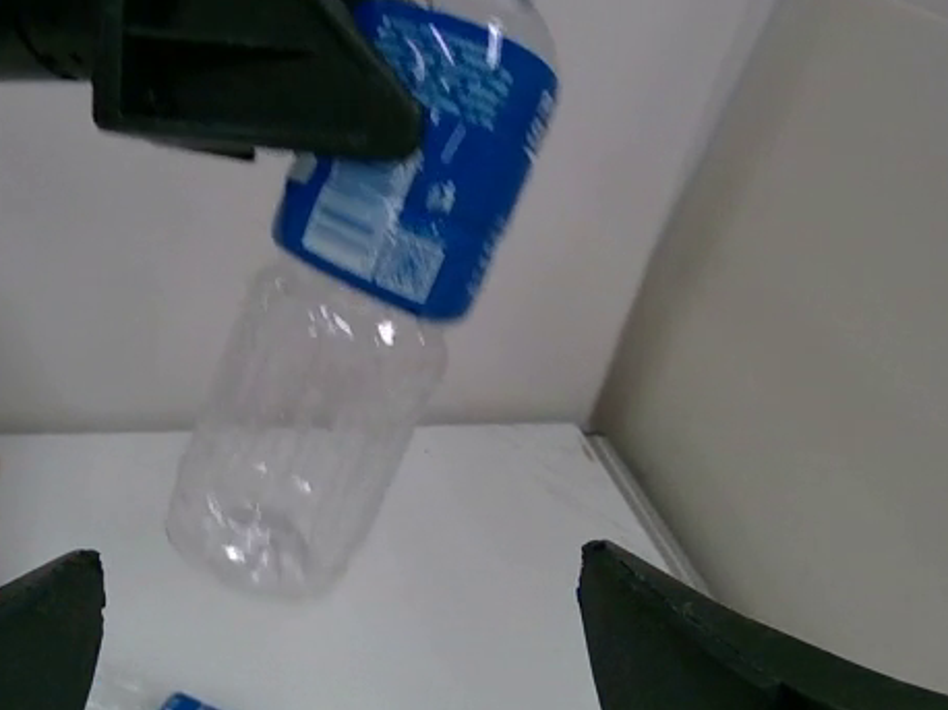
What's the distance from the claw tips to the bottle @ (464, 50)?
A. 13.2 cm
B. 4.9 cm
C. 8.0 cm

A.

